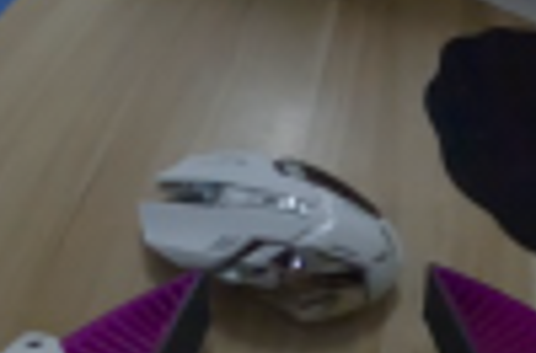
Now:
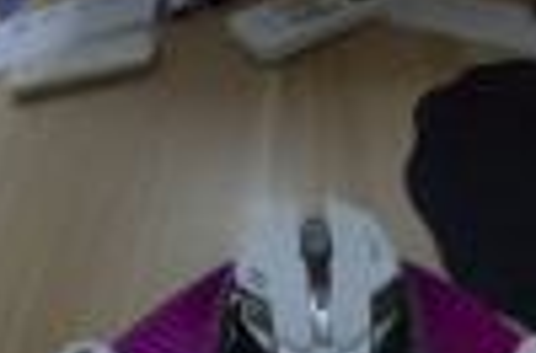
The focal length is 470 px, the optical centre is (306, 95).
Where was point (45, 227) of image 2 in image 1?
[134, 82]
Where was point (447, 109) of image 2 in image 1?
[467, 55]
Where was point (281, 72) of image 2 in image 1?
[341, 0]
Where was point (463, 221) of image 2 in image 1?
[463, 135]
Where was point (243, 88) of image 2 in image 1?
[309, 6]
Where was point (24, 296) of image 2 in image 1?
[107, 132]
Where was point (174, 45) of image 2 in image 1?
out of view
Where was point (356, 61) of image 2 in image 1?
[403, 4]
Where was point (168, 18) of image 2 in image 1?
out of view
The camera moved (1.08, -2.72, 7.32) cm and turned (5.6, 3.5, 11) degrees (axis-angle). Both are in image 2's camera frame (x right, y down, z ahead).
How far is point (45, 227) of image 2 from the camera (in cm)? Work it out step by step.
Match in image 1: (134, 82)
Lens distortion: too large to triangulate
Depth ≈ 21.9 cm
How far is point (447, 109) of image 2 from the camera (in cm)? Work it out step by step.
Match in image 1: (467, 55)
Lens distortion: too large to triangulate
Depth ≈ 28.6 cm
